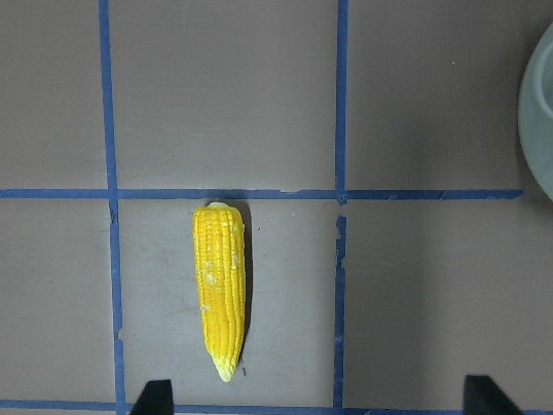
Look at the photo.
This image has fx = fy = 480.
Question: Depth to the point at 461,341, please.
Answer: Approx. 50.0 cm

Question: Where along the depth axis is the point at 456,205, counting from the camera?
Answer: Approx. 48.5 cm

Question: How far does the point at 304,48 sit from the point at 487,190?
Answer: Approx. 23.3 cm

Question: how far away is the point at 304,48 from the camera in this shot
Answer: Approx. 47.6 cm

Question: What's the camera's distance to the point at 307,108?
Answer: Approx. 48.1 cm

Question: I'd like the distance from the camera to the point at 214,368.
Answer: Approx. 51.4 cm

